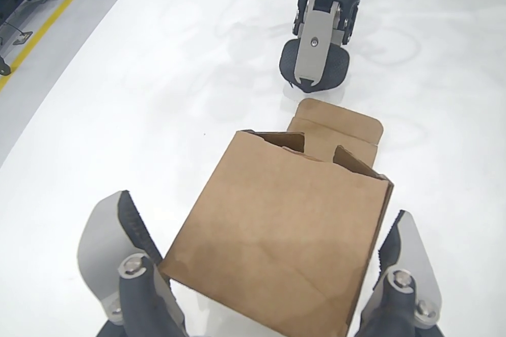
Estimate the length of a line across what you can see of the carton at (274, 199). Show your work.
Actual size ≈ 7.9 cm
Endpoints: (214, 169), (373, 250)
Size in pixels = √((373 - 214)² + (250 - 169)²) = 178 px
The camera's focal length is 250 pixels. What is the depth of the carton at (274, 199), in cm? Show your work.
Depth = focal length · actual size / size in pixels = 250 · 7.9 / 178 = 11.1 cm
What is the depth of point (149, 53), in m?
0.279
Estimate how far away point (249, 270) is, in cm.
9.6
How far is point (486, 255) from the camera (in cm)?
17.1
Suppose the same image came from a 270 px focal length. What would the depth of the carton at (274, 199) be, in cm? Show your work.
Depth = focal length · actual size / size in pixels = 270 · 7.9 / 178 = 12.0 cm
